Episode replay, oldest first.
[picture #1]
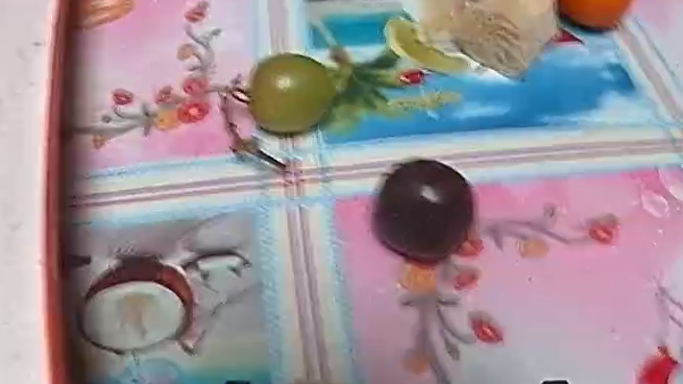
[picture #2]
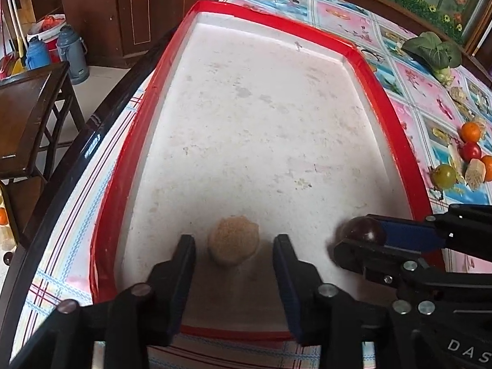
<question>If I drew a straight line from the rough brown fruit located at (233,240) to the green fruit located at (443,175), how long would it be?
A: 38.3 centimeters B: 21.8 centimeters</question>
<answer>B: 21.8 centimeters</answer>
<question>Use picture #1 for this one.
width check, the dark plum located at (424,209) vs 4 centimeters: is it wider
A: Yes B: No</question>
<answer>B: No</answer>
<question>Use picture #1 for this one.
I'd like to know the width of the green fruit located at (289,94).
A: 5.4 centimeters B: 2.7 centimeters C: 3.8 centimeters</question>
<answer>B: 2.7 centimeters</answer>
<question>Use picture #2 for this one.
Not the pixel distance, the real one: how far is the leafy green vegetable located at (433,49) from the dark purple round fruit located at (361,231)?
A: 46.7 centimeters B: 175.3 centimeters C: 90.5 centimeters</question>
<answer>A: 46.7 centimeters</answer>
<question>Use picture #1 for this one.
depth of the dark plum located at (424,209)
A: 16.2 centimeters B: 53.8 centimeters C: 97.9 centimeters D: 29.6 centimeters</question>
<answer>A: 16.2 centimeters</answer>
